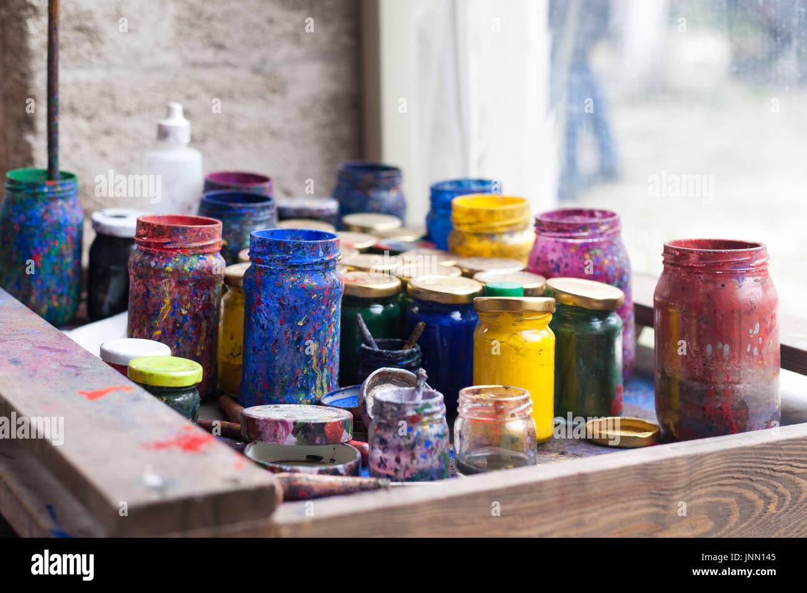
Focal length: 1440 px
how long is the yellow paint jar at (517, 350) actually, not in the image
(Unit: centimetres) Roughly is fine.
approx. 12cm
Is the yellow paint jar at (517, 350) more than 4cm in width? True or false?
true
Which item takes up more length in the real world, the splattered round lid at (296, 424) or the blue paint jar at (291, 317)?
the blue paint jar
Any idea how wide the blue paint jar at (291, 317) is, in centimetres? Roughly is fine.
approx. 7cm
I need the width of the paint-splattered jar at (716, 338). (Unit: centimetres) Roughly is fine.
approx. 9cm
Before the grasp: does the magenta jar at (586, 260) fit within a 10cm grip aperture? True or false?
true
